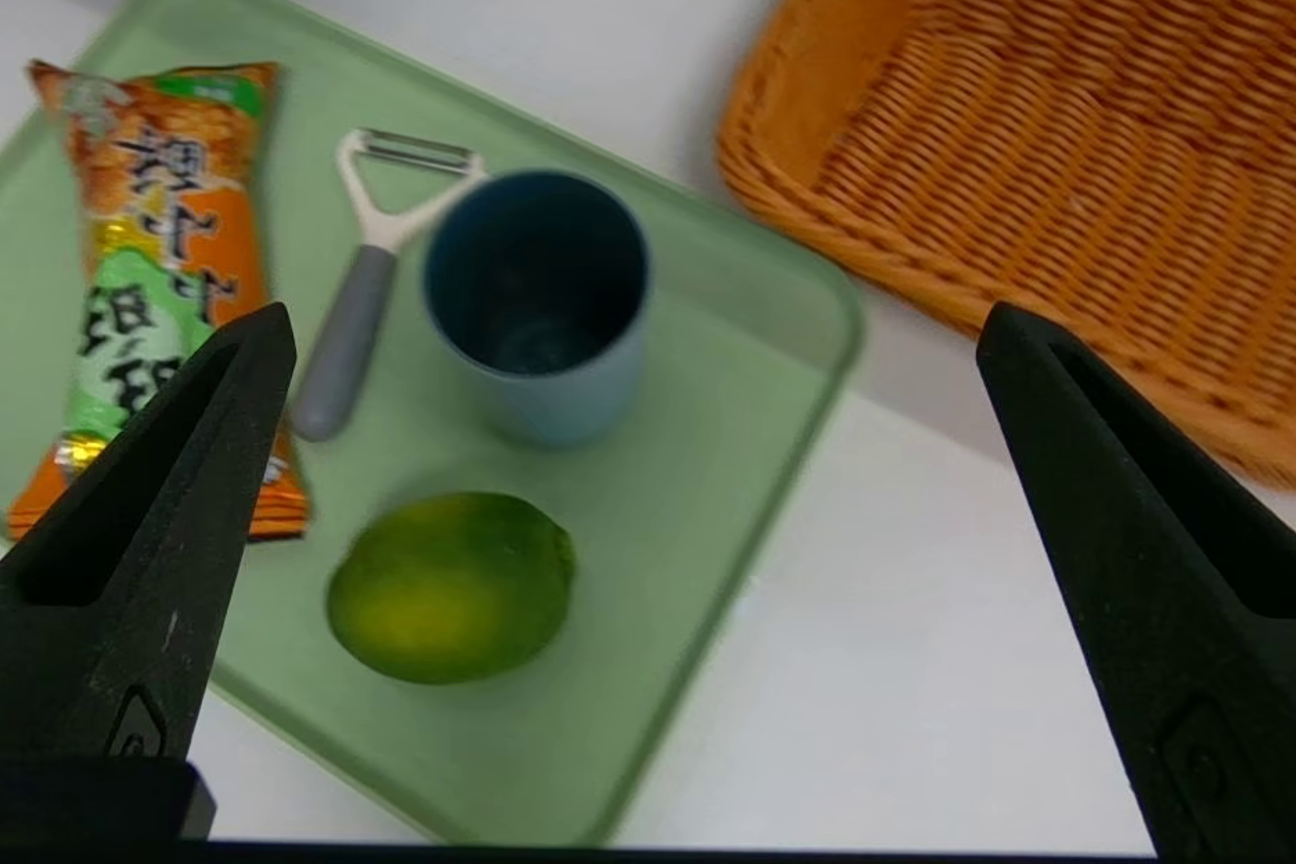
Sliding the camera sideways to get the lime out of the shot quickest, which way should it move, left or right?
right
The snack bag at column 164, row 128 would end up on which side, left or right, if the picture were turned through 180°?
right
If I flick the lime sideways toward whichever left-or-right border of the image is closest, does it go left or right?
left
